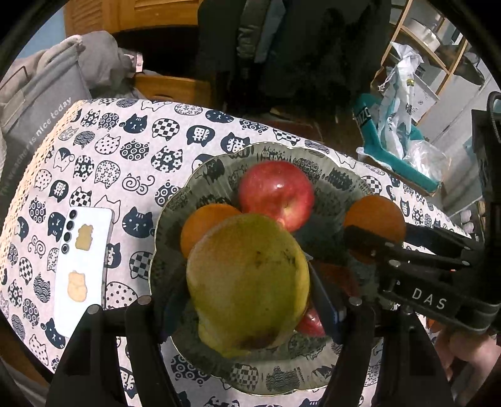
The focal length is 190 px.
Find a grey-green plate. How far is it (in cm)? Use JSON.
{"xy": [303, 363], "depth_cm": 15.3}
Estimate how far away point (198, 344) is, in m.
0.123
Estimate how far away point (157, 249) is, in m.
0.142
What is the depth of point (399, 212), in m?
0.128
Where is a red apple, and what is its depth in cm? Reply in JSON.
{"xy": [275, 190], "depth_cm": 15.9}
